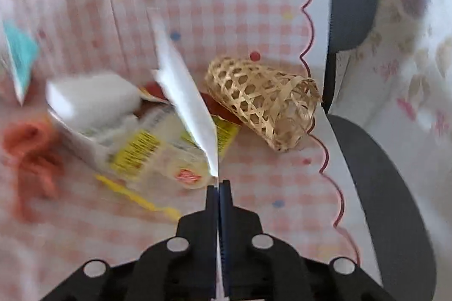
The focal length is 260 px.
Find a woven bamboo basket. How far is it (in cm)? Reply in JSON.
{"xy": [265, 98], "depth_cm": 26.2}
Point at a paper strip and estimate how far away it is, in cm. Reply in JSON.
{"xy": [185, 90], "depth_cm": 14.1}
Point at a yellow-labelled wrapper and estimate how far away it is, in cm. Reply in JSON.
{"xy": [147, 147], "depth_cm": 26.2}
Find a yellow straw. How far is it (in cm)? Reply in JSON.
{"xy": [138, 198], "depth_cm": 24.3}
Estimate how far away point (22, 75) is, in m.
0.354
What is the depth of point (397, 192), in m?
0.238
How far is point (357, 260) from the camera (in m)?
0.186
